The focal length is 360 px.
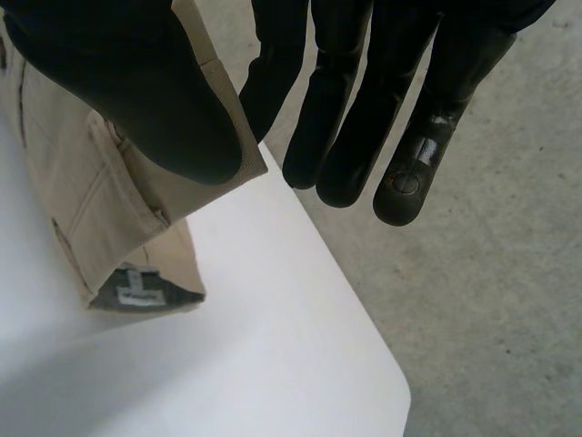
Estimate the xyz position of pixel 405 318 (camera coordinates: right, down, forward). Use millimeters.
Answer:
(249, 218, 760)

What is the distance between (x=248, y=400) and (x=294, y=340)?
13.9cm

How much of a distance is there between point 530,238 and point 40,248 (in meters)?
0.737

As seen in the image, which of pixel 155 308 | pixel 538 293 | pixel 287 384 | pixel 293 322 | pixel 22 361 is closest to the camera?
pixel 22 361

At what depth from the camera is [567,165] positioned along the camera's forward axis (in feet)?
1.994

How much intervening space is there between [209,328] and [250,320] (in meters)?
0.074

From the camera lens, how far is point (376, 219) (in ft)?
2.508

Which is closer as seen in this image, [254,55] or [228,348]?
[228,348]

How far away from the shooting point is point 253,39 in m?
0.846

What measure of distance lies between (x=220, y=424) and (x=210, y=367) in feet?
0.186

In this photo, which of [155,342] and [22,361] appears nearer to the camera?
[22,361]

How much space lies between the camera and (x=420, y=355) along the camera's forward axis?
0.753 metres

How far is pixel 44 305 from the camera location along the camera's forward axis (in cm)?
29.6

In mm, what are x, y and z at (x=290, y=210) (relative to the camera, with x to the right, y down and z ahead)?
(6, -10, 771)

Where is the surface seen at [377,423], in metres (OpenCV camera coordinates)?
(0.148, 0.343, 0.586)

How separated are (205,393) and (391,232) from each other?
51.3 cm

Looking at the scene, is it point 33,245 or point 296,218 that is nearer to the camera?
point 33,245

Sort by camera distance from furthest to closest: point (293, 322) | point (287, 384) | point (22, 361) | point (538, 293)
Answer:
point (538, 293), point (293, 322), point (287, 384), point (22, 361)

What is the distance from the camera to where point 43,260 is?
315mm

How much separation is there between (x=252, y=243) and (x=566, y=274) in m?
0.553

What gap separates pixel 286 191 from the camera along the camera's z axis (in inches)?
31.98

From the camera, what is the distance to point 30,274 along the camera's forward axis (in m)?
0.301

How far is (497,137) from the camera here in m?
0.649
